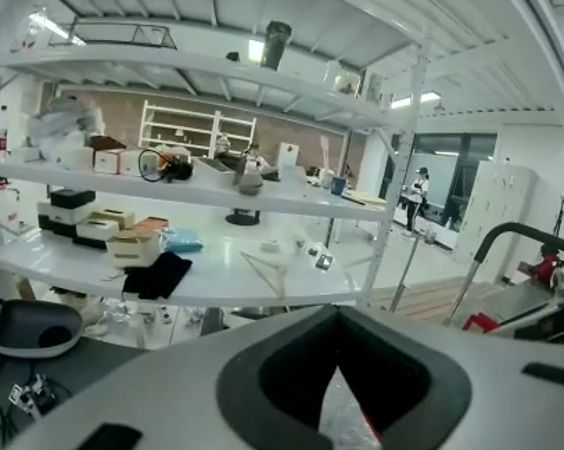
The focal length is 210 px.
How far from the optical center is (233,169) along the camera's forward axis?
2.586ft

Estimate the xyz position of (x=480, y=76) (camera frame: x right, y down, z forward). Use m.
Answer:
(2.494, -1.945, 1.530)

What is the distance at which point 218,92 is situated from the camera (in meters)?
0.981

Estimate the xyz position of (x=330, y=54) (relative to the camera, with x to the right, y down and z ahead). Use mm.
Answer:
(248, -1047, 1019)

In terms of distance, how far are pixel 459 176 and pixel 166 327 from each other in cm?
507.8

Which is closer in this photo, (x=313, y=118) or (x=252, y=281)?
(x=252, y=281)

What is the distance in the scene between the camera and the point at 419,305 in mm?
1588

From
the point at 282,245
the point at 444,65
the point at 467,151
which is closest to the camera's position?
the point at 282,245

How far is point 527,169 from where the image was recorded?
1584 mm

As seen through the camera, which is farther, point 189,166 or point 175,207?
point 175,207

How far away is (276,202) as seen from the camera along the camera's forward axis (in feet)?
2.431

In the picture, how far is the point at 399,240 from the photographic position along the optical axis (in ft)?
12.278

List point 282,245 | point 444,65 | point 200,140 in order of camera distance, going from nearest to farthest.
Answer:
point 282,245 → point 444,65 → point 200,140

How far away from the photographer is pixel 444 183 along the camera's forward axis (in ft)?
11.991

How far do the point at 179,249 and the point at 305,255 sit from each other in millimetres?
706

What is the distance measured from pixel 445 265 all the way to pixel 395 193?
3.023 metres

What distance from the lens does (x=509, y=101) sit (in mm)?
1644

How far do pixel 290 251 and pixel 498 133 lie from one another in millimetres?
4088

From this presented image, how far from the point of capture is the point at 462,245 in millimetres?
2693

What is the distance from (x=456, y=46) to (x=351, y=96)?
226.1cm

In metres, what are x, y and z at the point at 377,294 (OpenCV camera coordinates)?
(0.877, 0.682, 1.814)

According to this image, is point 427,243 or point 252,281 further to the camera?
point 427,243

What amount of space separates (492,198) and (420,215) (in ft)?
7.022
